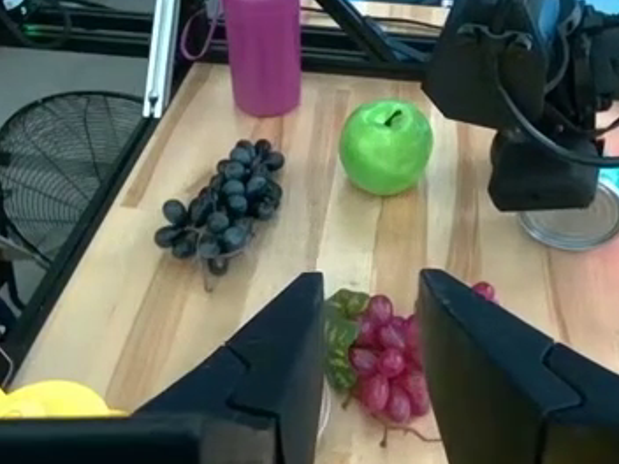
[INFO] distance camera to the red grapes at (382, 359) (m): 0.358
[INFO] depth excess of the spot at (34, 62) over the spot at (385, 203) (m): 1.689
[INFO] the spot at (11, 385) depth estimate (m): 0.389
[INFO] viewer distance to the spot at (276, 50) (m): 0.535
